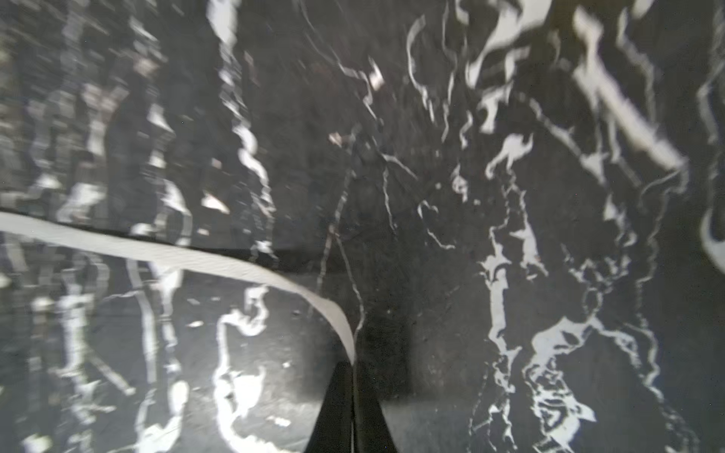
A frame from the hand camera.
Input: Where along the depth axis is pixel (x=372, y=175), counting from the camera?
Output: 11.5 centimeters from the camera.
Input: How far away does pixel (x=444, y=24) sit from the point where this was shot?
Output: It's roughly 11.4 centimeters from the lens.
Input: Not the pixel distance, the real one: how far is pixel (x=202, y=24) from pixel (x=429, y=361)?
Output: I'd say 17.9 centimeters.
